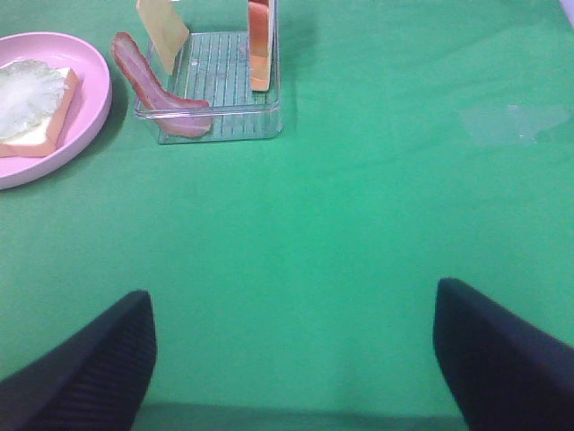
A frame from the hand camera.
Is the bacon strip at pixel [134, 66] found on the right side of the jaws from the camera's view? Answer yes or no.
no
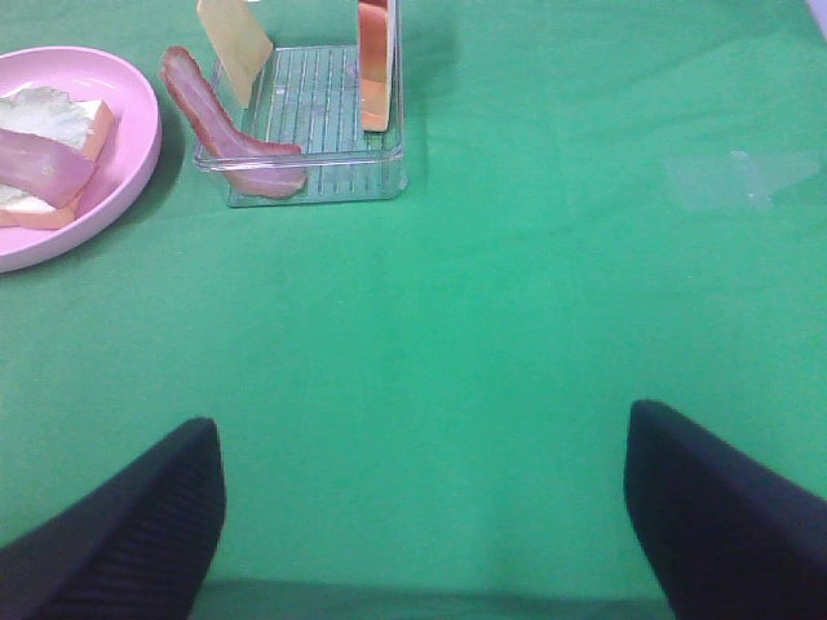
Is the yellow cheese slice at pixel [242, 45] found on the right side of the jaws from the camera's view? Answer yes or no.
no
